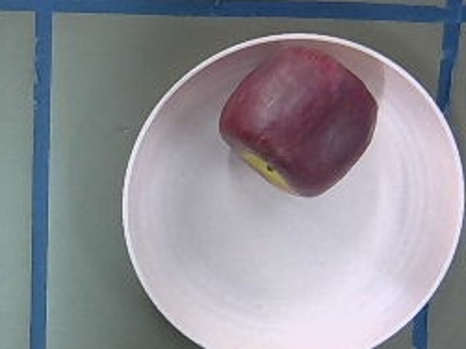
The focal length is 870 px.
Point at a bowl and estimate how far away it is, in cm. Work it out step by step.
Location: (281, 281)
Endpoints: (123, 201), (463, 201)
Size in the image = 463 - 123 = 340 px
Real size ≈ 19.4 cm
Distance from the camera = focal length · real size / size in the image = 870 · 19.4 / 340 = 49.6 cm
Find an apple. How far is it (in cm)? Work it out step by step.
Location: (301, 116)
Endpoints: (249, 74), (353, 163)
Size in the image = √((353 - 249)² + (163 - 74)²) = 137 px
Real size ≈ 7.1 cm
Distance from the camera = focal length · real size / size in the image = 870 · 7.1 / 137 = 45.1 cm
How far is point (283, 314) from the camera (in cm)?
52.7
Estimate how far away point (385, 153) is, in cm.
50.9
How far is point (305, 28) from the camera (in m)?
0.50
